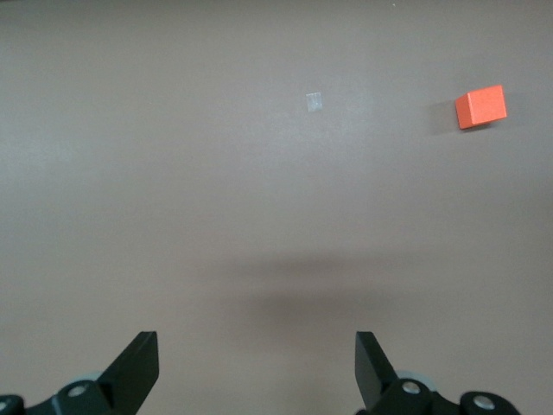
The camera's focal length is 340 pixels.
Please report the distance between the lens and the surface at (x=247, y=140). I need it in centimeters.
58.3
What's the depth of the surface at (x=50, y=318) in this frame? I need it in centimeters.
66.3
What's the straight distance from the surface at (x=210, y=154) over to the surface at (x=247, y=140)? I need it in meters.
0.071
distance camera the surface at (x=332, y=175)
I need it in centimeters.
57.3
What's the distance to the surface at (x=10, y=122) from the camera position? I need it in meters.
0.629
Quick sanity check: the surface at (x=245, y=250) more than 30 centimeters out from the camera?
Yes
